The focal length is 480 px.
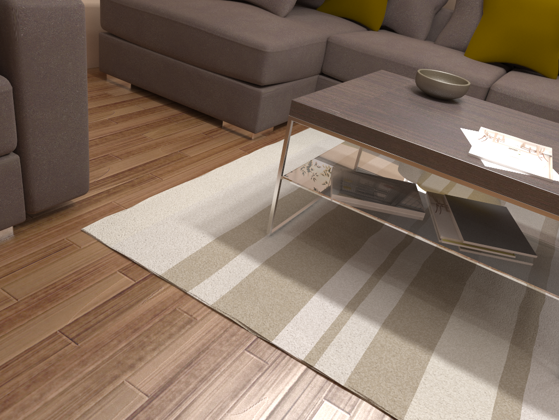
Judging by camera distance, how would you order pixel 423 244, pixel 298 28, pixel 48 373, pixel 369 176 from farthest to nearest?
pixel 298 28 → pixel 423 244 → pixel 369 176 → pixel 48 373

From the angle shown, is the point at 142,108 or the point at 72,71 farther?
the point at 142,108

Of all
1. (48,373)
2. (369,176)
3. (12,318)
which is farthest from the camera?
(369,176)

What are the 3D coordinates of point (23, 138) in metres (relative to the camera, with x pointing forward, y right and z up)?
(1.52, -0.80, 0.23)

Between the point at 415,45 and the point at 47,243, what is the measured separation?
7.79 feet

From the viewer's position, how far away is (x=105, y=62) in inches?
123

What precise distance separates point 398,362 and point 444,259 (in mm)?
678

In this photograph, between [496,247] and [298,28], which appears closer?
[496,247]

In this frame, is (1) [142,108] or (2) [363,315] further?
(1) [142,108]

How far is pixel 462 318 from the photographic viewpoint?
167cm

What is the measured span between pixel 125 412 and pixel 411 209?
3.63 feet

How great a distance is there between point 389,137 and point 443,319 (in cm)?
65

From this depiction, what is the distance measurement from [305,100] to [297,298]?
2.20 feet

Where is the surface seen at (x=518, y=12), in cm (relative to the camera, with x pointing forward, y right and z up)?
(287, 142, 117)

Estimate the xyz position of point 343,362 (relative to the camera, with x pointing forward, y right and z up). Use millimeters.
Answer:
(1396, 185, -440)

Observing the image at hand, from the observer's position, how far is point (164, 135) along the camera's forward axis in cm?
259

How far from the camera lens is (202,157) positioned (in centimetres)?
244

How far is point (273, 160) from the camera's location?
8.30 ft

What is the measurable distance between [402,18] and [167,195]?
2366mm

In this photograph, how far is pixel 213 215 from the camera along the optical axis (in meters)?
1.97

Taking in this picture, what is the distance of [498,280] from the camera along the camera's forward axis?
1.91 meters

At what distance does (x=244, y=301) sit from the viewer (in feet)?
5.08

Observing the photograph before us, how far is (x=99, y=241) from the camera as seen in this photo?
1.70m
